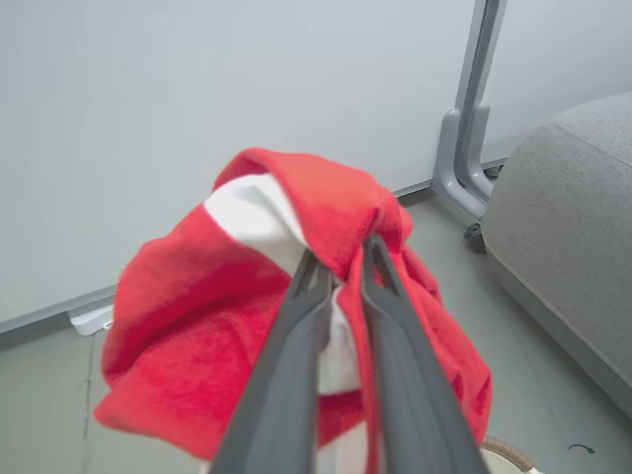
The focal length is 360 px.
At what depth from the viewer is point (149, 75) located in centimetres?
44.9

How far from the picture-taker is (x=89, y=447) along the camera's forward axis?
0.516 metres

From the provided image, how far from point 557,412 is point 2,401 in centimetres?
82.3

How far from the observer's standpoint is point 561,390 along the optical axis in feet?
1.639

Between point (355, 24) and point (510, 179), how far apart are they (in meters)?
0.321

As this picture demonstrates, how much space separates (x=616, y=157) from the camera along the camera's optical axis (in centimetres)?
35.7

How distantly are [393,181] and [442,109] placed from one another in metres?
0.171

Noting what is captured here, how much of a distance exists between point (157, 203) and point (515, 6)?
694 mm

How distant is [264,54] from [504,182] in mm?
392

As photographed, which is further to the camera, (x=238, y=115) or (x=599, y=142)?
(x=238, y=115)

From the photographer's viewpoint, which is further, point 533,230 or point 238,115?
point 238,115

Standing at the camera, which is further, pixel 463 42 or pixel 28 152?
pixel 463 42

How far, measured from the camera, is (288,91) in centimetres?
52.7

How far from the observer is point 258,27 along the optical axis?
45.6 cm

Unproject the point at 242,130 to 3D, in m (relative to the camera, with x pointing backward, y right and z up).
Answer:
(-0.537, -0.108, 0.160)

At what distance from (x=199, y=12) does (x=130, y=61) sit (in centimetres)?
10.1

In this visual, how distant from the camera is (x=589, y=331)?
16.35 inches

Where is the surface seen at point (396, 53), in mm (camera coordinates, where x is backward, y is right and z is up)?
(-551, 131, 298)

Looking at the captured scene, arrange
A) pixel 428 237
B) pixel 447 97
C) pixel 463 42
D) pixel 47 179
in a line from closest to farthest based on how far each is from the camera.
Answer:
pixel 47 179
pixel 463 42
pixel 447 97
pixel 428 237

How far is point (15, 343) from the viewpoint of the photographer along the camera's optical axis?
650 millimetres

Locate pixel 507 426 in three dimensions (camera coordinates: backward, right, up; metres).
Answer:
(-0.476, 0.266, -0.265)

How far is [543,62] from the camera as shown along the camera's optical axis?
68.0 cm

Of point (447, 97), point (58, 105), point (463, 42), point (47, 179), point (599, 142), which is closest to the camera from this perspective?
point (599, 142)
